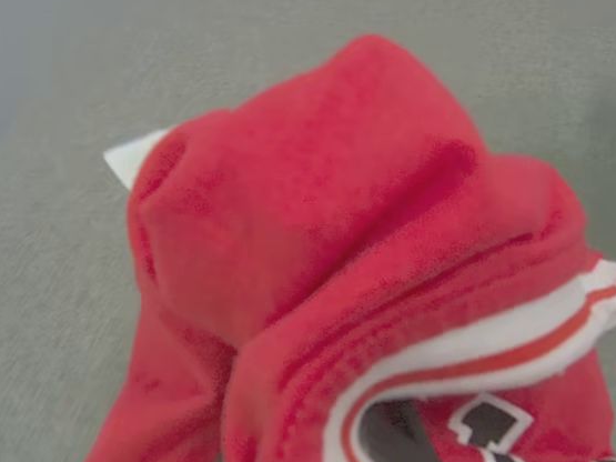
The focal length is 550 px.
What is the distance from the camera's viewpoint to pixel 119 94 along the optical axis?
1.314 ft

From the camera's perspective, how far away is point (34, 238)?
321 millimetres

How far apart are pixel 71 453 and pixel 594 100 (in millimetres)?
343

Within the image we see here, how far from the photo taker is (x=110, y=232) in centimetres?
31.2

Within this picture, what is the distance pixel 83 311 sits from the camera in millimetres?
279

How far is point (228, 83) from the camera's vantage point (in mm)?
381

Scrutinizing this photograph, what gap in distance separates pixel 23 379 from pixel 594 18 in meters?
0.422

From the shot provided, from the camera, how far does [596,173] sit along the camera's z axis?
295mm

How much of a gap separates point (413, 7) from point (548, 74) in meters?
0.121

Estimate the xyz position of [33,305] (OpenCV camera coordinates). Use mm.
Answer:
(-145, 40, 290)

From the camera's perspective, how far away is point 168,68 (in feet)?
1.344

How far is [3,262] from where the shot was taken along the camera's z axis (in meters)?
0.315

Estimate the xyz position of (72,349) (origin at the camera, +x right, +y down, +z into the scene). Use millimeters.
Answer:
(-116, 58, 267)

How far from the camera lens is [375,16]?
412 millimetres

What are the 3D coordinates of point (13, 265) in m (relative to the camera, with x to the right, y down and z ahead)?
(-0.166, 0.020, 0.311)
